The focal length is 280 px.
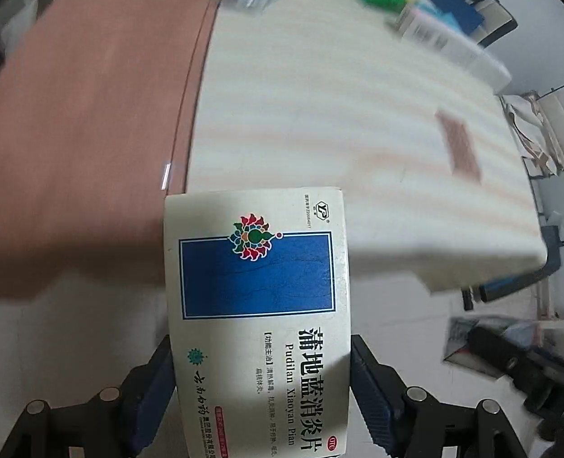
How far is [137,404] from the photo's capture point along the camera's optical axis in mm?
57

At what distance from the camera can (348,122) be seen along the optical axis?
0.219 m

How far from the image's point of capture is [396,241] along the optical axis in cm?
20.1

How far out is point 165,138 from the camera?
0.174 m

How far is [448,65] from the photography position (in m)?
0.303

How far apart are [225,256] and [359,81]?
23.6 centimetres

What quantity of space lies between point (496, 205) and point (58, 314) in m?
1.107

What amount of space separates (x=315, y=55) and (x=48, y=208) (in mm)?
266

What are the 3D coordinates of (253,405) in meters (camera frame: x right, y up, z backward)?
(-0.010, -0.064, -0.085)

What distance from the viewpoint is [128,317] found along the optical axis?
72.5 cm

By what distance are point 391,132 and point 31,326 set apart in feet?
3.628

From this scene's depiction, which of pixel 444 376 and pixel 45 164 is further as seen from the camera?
pixel 444 376

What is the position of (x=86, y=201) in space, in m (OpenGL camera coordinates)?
(-0.127, 0.023, -0.150)

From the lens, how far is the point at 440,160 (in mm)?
240

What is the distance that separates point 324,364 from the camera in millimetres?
92

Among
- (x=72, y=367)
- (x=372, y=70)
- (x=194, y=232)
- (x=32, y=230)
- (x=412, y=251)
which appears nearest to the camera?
(x=194, y=232)

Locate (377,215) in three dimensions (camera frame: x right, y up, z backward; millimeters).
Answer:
(72, 11, -200)

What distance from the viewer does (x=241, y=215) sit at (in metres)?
0.099

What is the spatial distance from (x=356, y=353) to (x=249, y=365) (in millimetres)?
39

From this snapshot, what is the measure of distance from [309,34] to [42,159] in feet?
0.910

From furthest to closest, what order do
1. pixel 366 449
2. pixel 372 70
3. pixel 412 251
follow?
pixel 366 449 > pixel 372 70 > pixel 412 251

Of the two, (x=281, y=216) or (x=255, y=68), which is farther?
(x=255, y=68)

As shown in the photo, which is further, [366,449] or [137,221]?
[366,449]
